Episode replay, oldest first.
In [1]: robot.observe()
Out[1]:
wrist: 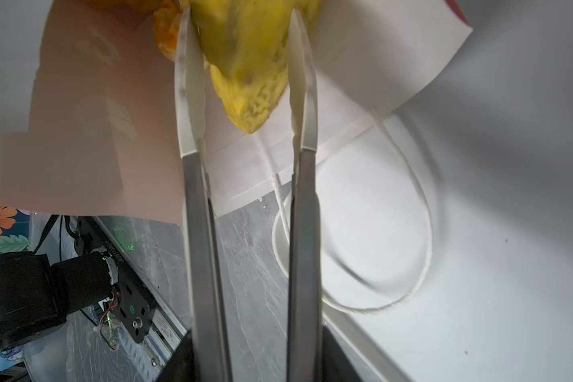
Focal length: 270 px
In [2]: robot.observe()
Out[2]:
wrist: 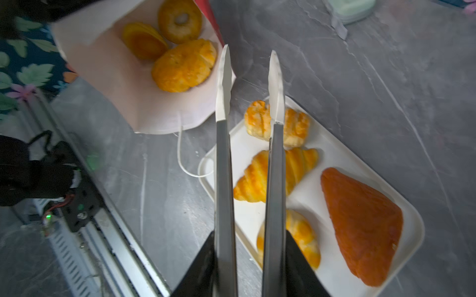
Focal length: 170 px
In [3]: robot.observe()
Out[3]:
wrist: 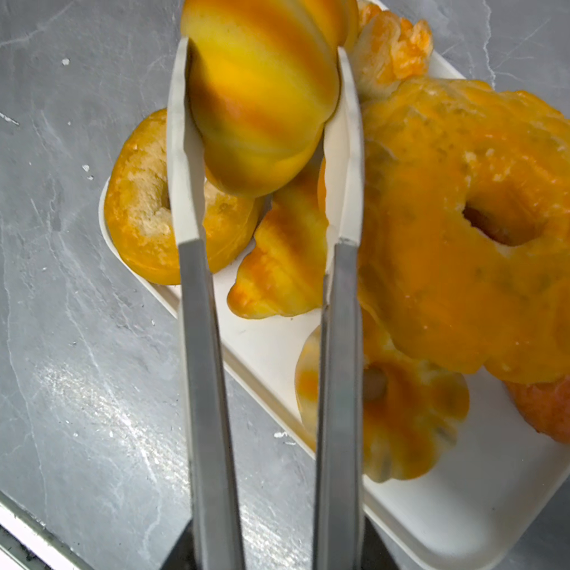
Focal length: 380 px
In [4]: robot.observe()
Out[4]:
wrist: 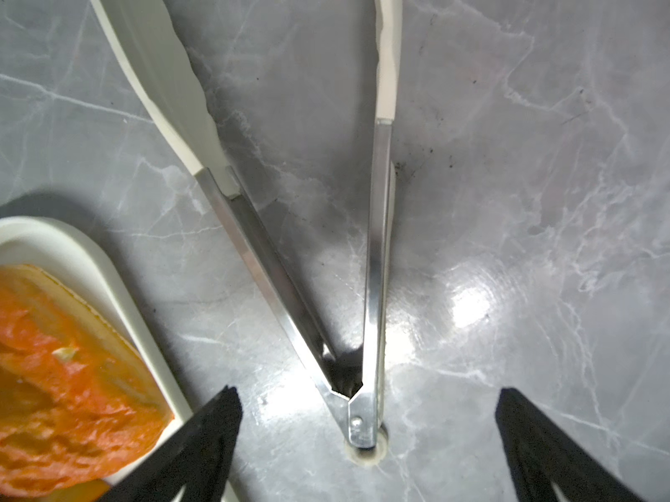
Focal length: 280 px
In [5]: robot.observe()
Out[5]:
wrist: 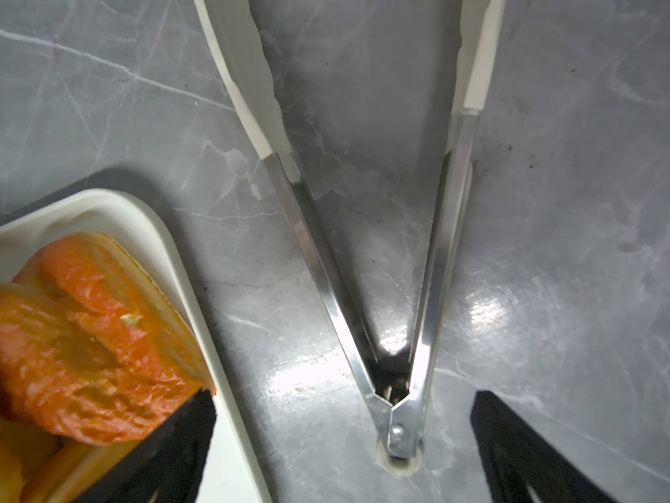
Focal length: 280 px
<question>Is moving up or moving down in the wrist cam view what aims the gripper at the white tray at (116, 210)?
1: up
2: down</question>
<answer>1</answer>
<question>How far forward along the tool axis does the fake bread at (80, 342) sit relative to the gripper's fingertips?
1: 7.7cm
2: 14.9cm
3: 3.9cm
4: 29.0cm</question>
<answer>3</answer>
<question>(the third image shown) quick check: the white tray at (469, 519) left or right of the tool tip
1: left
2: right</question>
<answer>2</answer>
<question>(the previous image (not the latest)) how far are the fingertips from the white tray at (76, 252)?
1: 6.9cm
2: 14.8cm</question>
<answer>2</answer>
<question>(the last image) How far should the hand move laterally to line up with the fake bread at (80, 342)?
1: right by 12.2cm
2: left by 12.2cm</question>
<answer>2</answer>
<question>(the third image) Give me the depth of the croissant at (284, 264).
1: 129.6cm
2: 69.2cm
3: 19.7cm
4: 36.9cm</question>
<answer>3</answer>
